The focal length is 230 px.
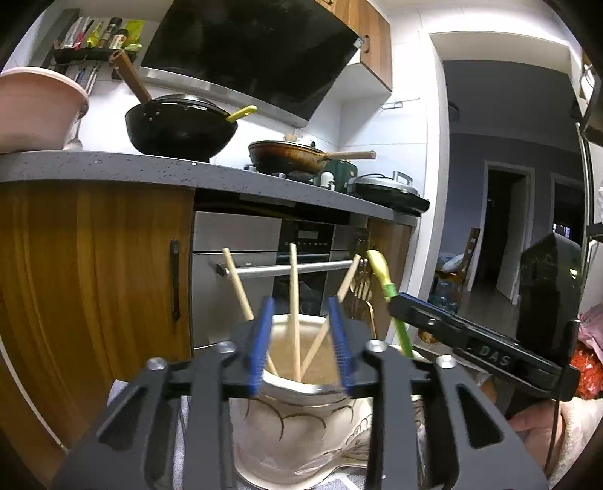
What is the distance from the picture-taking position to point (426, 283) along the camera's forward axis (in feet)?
3.66

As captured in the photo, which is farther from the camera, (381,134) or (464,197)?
(464,197)

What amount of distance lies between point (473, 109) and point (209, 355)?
373.4 centimetres

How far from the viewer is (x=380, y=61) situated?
0.95 meters

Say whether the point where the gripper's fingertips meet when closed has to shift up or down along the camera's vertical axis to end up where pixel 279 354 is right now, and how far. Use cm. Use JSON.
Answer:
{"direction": "down", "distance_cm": 4.3}

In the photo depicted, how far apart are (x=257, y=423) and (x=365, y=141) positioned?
56.85 inches

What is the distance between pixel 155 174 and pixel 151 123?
10.19 inches

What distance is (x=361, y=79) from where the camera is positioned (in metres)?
1.03

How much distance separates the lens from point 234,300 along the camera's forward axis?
1.567 feet

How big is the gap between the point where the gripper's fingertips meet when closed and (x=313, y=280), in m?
0.51

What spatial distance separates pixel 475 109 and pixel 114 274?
3807 millimetres

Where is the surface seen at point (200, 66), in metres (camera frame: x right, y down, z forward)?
(-0.394, -0.727, 0.657)

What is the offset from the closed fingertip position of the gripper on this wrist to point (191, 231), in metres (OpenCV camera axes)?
(-0.195, -0.064, 0.259)

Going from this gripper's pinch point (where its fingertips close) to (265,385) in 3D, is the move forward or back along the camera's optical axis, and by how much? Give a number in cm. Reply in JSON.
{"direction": "back", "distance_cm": 3.2}

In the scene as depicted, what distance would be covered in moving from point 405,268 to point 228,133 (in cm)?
100.8

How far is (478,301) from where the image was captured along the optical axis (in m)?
2.34

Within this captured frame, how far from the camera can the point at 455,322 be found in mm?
122

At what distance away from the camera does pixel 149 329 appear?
0.35 meters

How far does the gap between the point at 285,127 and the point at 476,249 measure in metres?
3.17

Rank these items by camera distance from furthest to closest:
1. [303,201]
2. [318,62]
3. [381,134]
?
[381,134] > [318,62] > [303,201]

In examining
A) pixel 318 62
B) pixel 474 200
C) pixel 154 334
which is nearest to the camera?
pixel 154 334

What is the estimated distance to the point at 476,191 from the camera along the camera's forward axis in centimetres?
263.6

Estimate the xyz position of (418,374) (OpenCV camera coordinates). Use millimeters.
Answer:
(44, 47, 67)

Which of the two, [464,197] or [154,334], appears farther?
[464,197]

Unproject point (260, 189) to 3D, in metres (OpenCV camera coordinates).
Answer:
(-0.072, -0.110, 0.434)

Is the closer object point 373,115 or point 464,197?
point 373,115

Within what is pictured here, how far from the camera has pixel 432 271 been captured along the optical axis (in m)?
1.15
